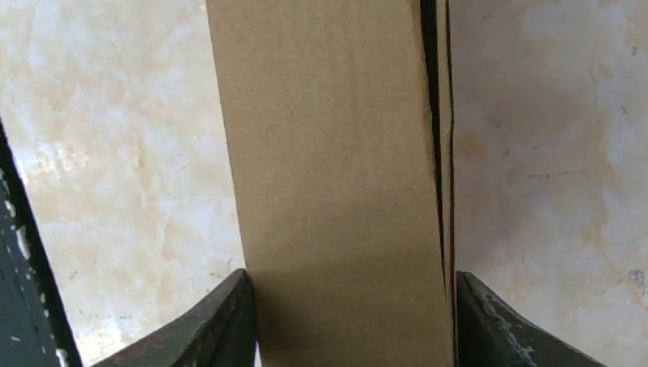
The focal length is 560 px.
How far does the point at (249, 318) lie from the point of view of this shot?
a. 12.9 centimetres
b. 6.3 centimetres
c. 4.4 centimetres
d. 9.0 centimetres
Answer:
a.
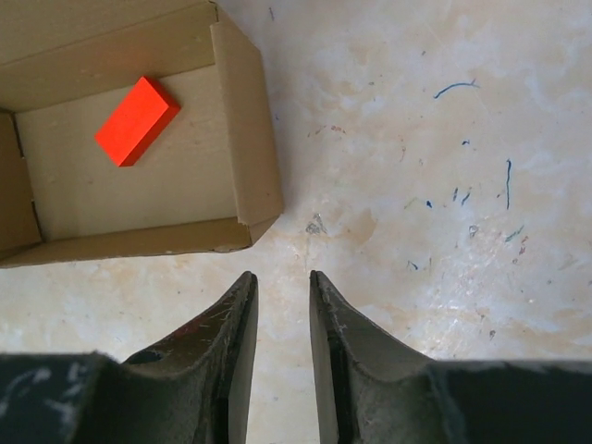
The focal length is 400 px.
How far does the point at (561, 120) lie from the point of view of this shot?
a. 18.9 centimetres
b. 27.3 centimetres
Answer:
a.
